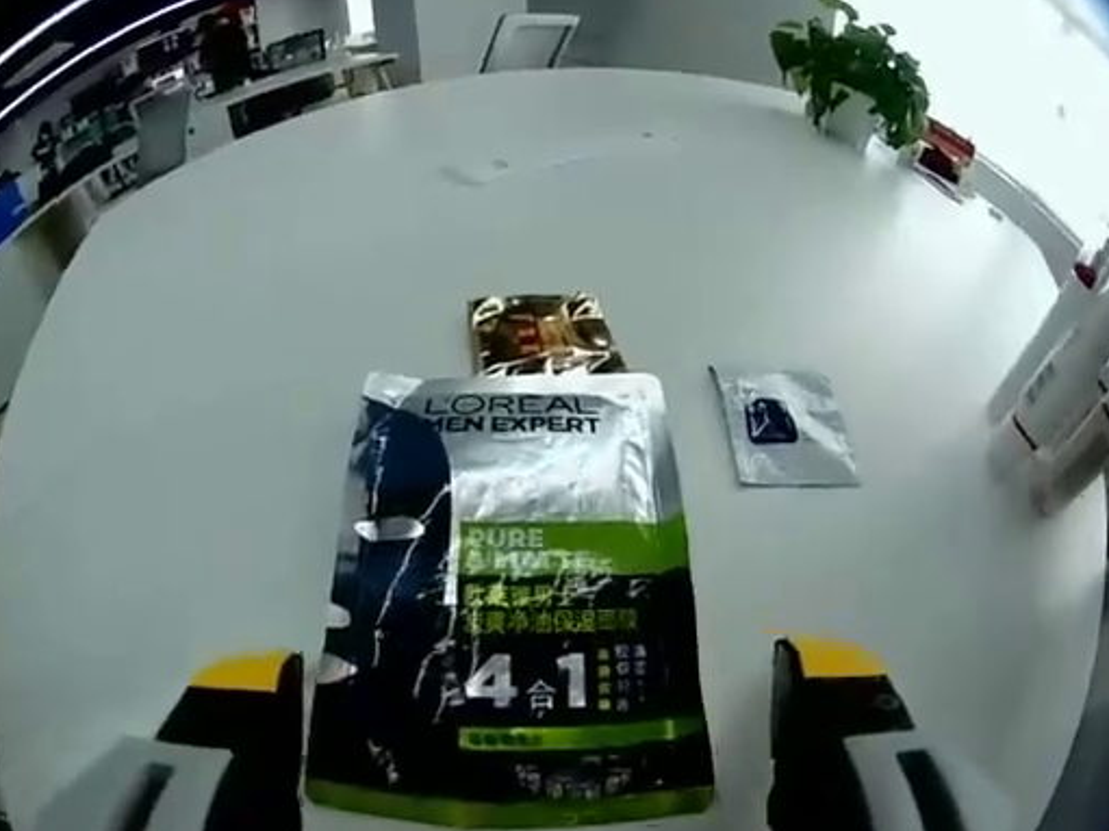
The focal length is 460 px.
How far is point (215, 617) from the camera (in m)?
0.13
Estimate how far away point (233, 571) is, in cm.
13.9
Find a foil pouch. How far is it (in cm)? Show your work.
Location: (524, 333)
Edge pixels: (472, 335), (608, 332)
Apparent size = √((608 - 472)² + (335 - 332)²) = 136 px
Real size ≈ 6.0 cm
Depth = focal length × real size / apparent size = 460 × 6.0 / 136 = 20.3 cm
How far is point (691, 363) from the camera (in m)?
0.20
